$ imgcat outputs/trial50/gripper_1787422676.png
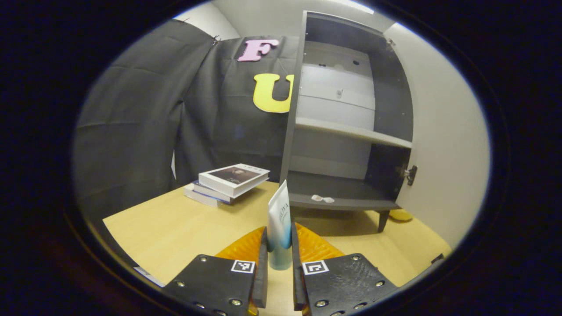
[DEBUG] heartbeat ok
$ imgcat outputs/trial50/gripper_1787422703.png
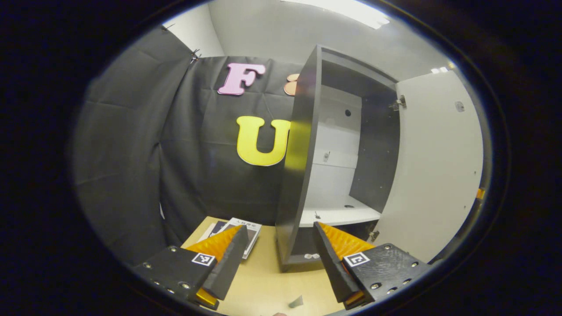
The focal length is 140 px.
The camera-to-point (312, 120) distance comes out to 0.325 m.
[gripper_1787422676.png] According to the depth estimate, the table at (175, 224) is 0.286 m from the camera.
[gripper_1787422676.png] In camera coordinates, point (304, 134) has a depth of 0.582 m.
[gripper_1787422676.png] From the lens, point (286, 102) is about 0.774 m away.
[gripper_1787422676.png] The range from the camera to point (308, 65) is 0.543 m.
